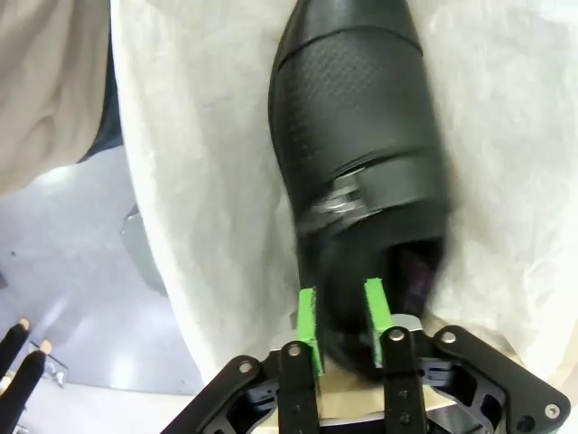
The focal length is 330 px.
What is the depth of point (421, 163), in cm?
14.1
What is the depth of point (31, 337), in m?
1.626
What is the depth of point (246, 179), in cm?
17.4
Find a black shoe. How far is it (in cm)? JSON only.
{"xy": [356, 136], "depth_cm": 14.2}
